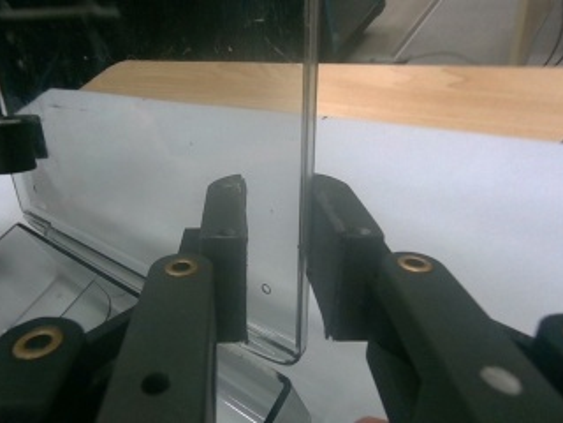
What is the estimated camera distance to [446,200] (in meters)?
0.194

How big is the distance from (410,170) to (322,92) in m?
0.144

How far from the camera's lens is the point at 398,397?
0.232 feet

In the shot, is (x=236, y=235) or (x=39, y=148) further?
(x=39, y=148)

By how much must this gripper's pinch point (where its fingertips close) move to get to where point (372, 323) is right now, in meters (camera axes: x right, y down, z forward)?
(0.021, 0.018, -0.028)

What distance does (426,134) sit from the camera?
229mm

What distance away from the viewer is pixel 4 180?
0.334m

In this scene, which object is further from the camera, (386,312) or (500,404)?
(386,312)

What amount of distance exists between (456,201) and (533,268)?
0.045m

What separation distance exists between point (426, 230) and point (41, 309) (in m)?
0.213

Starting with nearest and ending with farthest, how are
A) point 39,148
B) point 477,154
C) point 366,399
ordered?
point 366,399 → point 39,148 → point 477,154

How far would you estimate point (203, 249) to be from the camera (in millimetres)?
76

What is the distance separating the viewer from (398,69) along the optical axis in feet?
1.050

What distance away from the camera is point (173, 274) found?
70mm

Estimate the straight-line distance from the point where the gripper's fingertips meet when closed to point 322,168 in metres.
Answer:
0.126

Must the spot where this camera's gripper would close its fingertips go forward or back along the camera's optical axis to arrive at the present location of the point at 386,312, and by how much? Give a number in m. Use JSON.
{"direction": "back", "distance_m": 0.035}

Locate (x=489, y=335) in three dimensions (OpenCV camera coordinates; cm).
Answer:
(3.1, 1.8, 5.9)

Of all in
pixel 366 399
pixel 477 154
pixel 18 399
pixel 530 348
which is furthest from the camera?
pixel 477 154

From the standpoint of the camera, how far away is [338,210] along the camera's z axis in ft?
0.288

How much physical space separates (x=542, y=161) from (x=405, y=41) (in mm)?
1702

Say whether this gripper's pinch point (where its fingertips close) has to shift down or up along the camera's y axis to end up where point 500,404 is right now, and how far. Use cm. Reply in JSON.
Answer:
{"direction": "down", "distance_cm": 1.7}

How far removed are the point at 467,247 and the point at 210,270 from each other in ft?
0.455

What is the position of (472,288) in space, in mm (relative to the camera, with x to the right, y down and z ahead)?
(76, 31, 161)

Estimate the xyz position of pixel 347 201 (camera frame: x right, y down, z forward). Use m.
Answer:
(0.015, -0.002, 0.092)

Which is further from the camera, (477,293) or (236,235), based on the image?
(477,293)

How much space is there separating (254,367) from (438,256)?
0.335ft

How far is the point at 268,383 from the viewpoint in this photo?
0.360 ft
